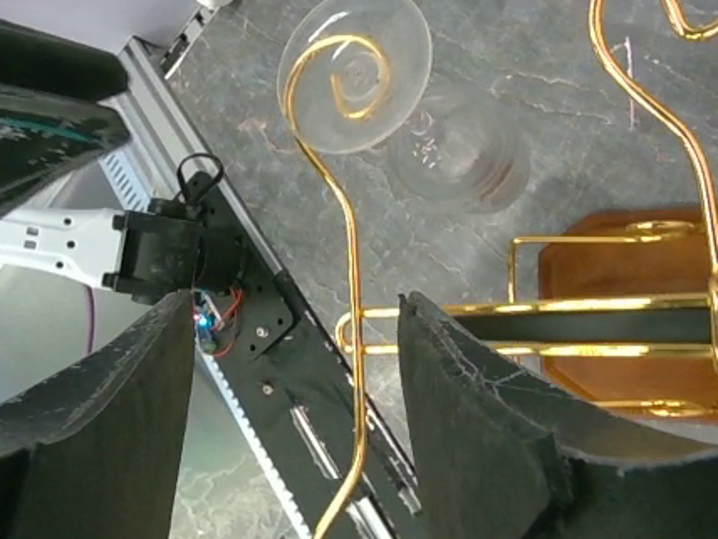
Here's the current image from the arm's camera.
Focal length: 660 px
camera range to the spot at <643, 279>	45.2 cm
depth reading for the spot at <639, 209>	46.9 cm
distant one of the spot at <374, 118>, the spot at <478, 392>	the spot at <374, 118>
nearest to cam (the spot at <182, 155>|the spot at <79, 413>)	the spot at <79, 413>
